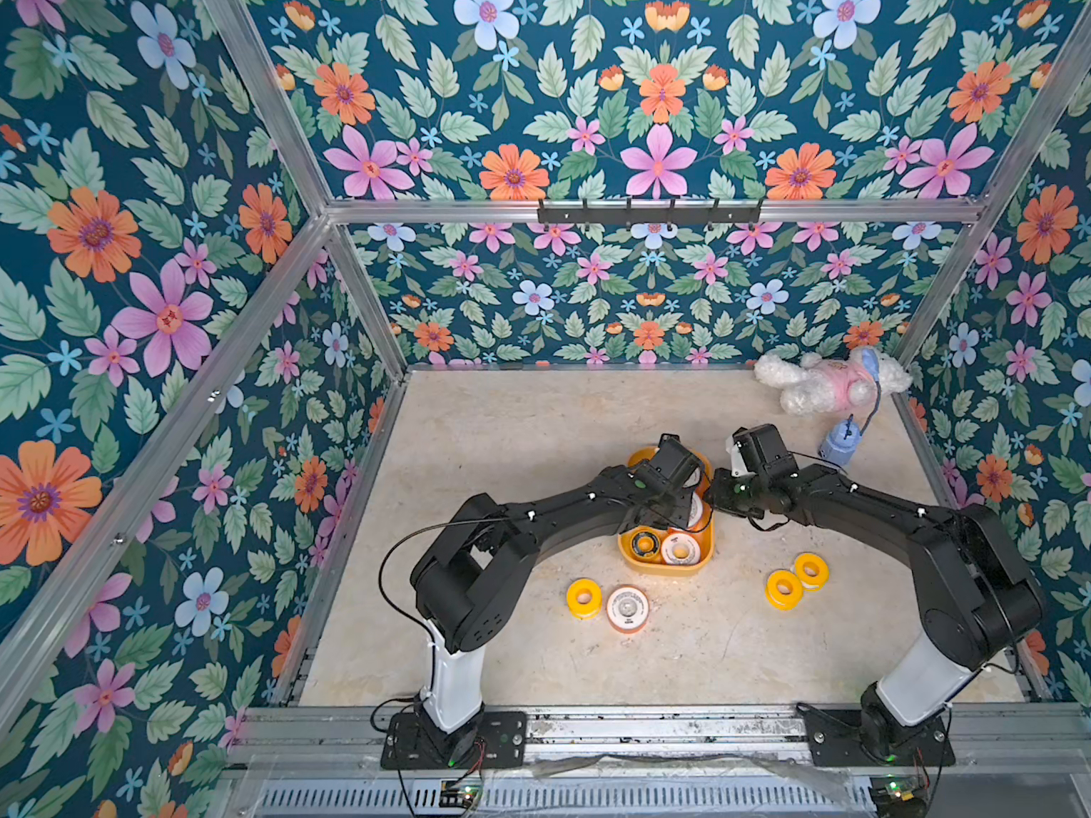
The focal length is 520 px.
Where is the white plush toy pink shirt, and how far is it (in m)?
(809, 384), 1.055 m
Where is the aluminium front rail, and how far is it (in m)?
(545, 724), 0.771 m
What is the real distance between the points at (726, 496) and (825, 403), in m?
0.36
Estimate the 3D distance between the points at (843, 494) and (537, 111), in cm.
72.6
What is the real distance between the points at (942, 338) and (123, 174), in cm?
136.1
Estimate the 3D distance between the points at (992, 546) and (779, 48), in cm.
72.3
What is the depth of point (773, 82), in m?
0.80
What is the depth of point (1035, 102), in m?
0.81
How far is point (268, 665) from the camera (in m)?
0.85
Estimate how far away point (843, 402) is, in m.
1.07
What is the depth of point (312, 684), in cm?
80.9
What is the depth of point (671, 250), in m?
1.03
